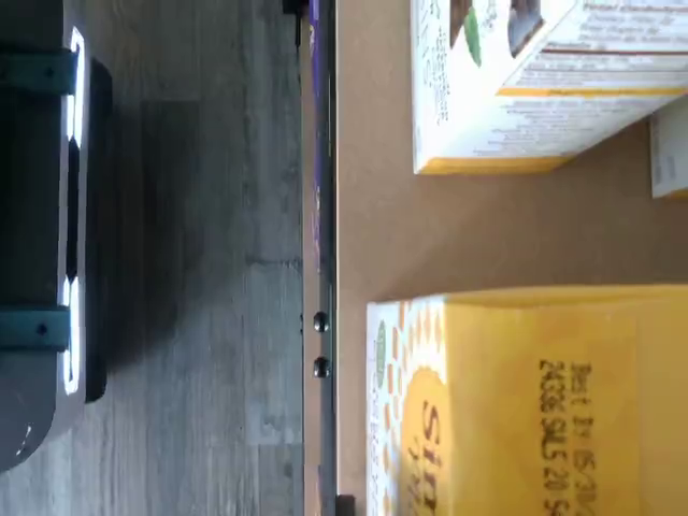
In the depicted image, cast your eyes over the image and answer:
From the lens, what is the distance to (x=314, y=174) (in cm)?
91.5

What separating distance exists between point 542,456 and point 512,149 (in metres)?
0.130

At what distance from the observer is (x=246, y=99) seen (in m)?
1.005

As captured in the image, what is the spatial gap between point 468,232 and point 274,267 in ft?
2.482

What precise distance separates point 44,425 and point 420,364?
59.0 cm

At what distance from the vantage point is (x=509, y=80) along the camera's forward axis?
0.147 meters

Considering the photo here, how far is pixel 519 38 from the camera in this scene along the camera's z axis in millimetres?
132

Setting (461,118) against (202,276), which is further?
(202,276)

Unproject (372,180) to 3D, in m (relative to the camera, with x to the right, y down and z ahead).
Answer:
(0.007, -0.035, 0.249)

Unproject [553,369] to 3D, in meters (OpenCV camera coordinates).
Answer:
(0.033, 0.017, 0.108)

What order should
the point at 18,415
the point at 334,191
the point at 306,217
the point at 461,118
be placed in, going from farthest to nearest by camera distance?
the point at 306,217 → the point at 18,415 → the point at 334,191 → the point at 461,118

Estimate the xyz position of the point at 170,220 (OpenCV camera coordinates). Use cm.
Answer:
(-27.6, -7.4, 98.1)

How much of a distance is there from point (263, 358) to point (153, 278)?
0.204 metres

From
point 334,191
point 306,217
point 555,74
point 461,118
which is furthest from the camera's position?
point 306,217

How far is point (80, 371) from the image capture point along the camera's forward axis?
689 millimetres

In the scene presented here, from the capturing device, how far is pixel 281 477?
971mm

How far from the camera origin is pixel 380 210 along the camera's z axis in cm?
24.9

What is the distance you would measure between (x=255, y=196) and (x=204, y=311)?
19.1 cm

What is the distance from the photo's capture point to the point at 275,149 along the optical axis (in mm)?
1004

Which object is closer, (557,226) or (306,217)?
(557,226)

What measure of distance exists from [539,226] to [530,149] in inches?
1.87

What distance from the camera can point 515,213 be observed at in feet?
0.835

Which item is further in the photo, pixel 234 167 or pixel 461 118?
pixel 234 167
